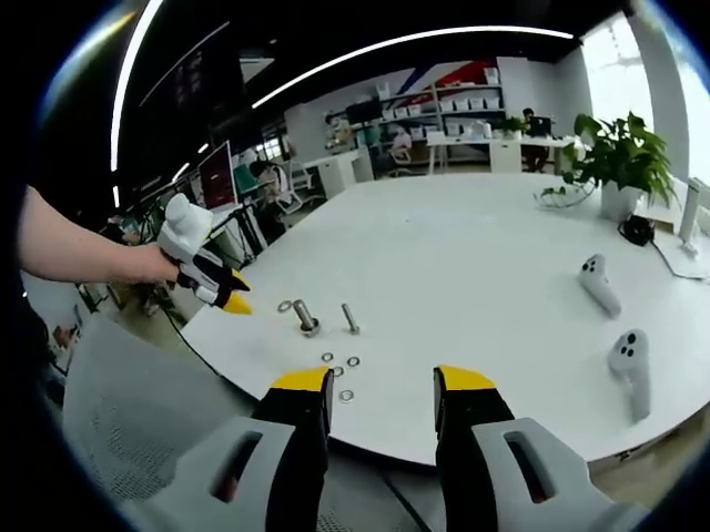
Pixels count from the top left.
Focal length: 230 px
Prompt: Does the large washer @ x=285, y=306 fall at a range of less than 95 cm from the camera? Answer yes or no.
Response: Yes.

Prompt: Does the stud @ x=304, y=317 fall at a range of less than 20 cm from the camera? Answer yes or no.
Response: No.

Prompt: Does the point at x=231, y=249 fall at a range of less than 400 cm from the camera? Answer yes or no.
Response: Yes.

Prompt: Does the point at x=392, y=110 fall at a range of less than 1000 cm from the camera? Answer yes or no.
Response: Yes.

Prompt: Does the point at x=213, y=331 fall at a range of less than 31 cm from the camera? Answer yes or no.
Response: No.

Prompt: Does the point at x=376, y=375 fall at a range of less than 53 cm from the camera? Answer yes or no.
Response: Yes.

